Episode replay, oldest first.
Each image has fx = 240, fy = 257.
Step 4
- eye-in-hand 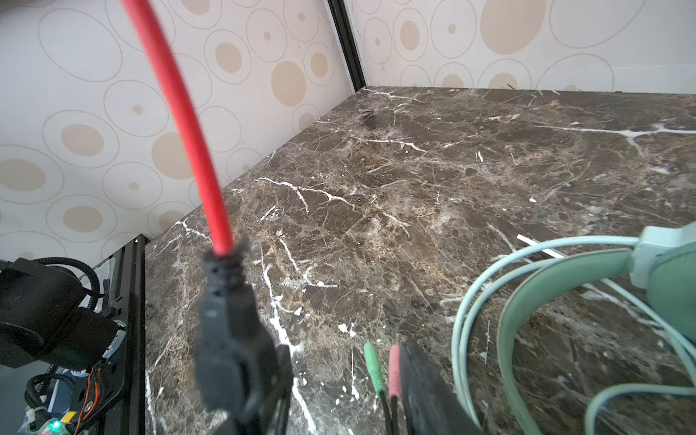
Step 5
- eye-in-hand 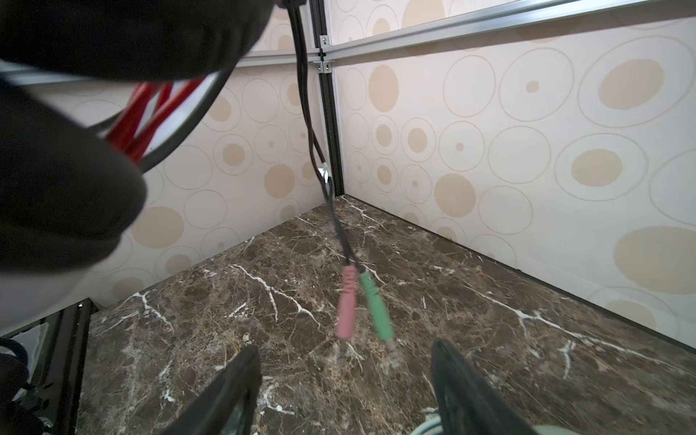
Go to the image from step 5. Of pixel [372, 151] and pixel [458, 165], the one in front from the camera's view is pixel [458, 165].
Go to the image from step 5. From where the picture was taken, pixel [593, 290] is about 44.1cm away.
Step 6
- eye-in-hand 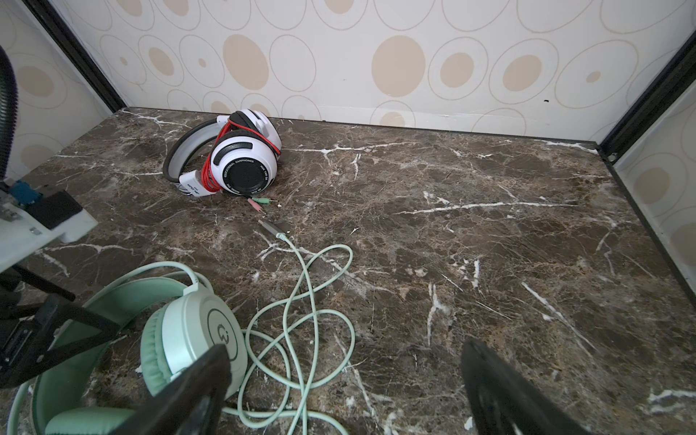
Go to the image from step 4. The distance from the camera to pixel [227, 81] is 59.4cm.
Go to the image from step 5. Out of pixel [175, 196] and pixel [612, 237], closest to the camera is pixel [612, 237].
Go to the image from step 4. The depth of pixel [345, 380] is 22.2cm.
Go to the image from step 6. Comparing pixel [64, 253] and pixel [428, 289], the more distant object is pixel [64, 253].
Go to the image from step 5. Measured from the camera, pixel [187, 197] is 62.7cm away.
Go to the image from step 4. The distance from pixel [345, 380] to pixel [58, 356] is 36.3cm.
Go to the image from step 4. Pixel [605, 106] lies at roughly 33.7cm from the camera.
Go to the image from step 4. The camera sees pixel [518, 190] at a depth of 29.5cm.
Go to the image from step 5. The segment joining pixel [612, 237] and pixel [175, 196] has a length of 89.5cm.
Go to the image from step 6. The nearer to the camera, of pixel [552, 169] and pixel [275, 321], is pixel [275, 321].
